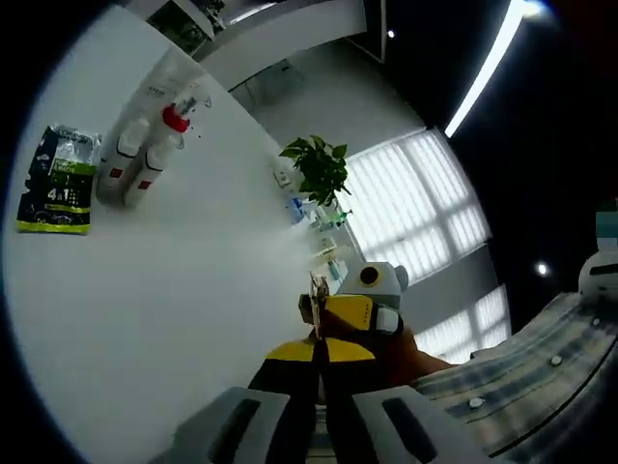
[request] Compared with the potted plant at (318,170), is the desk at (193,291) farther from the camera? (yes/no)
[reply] No.
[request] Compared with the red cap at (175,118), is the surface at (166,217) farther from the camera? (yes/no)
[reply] Yes.
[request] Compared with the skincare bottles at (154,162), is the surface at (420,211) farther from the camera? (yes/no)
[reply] Yes.
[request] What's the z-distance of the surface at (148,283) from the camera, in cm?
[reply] 18.0 cm, roughly.
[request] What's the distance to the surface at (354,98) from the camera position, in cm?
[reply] Depth: 225.0 cm.
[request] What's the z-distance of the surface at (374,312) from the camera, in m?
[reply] Roughly 0.152 m.
